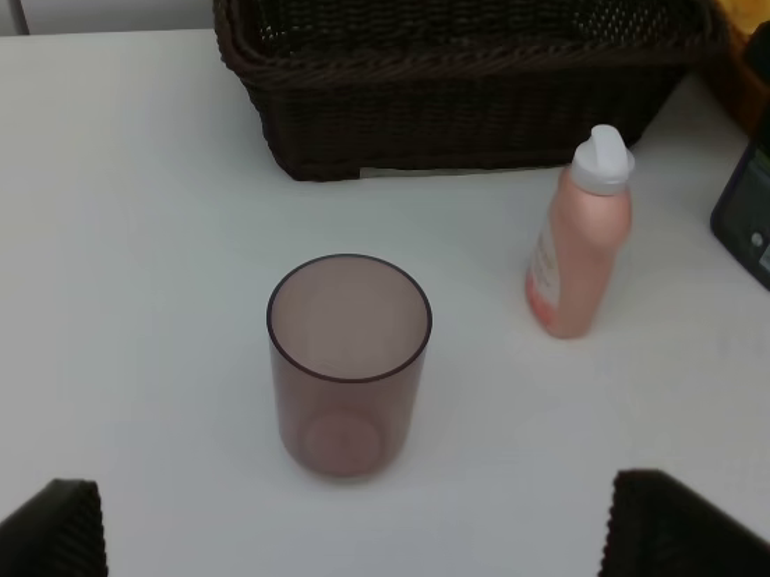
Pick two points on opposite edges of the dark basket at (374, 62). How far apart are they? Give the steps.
Real size ≈ 26.0 cm
Opposite edges: (232, 68), (687, 68)
Size in pixels = 687 - 232 = 455 px
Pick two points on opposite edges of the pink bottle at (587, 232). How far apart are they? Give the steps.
Real size ≈ 4.0 cm
Opposite edges: (547, 219), (620, 244)
Size in pixels = sqrt((620 - 547)^2 + (244 - 219)^2) = 77 px
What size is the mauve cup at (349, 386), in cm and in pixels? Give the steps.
Real size ≈ 10.5 cm
Opposite edges: (349, 255), (349, 477)
Size in pixels = 477 - 255 = 222 px
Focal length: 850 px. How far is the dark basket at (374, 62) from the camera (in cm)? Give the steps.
Depth = focal length * real size / size in pixels = 850 * 26.0 / 455 = 48.6 cm
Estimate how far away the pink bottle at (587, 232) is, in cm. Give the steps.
Depth = focal length * real size / size in pixels = 850 * 4.0 / 77 = 44.2 cm
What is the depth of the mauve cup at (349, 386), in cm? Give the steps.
Depth = focal length * real size / size in pixels = 850 * 10.5 / 222 = 40.2 cm
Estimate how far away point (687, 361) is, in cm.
46.5
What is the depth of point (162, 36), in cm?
65.4
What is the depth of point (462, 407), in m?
0.44
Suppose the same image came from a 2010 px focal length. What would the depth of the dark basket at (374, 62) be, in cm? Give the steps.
Depth = focal length * real size / size in pixels = 2010 * 26.0 / 455 = 114.9 cm
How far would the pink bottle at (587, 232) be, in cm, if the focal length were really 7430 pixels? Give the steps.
Depth = focal length * real size / size in pixels = 7430 * 4.0 / 77 = 386.0 cm
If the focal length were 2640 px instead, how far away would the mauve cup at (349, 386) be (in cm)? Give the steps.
Depth = focal length * real size / size in pixels = 2640 * 10.5 / 222 = 124.9 cm
